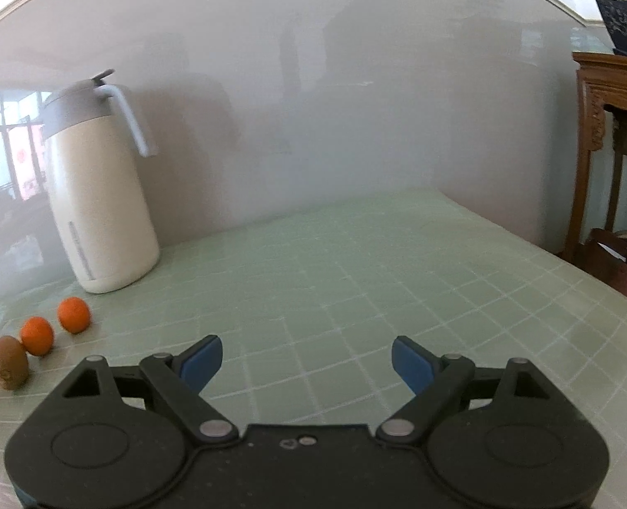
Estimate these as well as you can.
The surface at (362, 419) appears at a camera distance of 15.7cm.
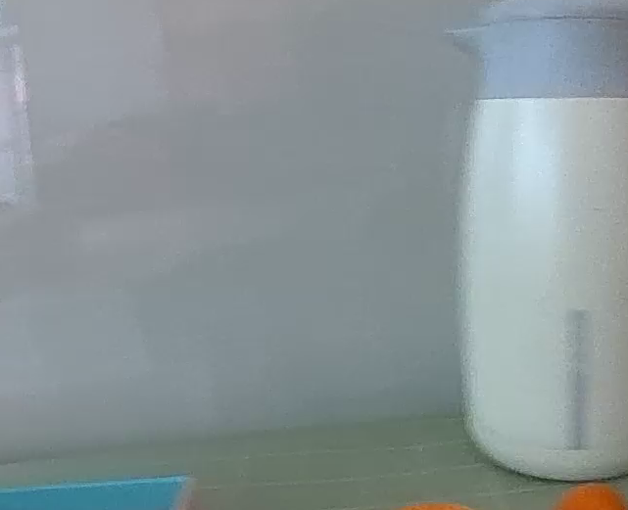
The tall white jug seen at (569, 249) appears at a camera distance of 35.8cm.
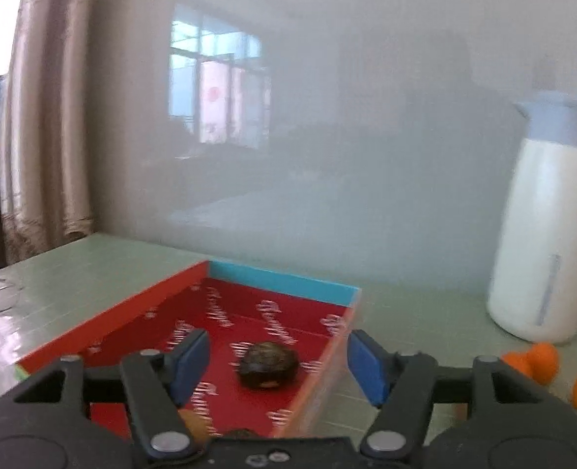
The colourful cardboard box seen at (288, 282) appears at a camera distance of 35.9cm.
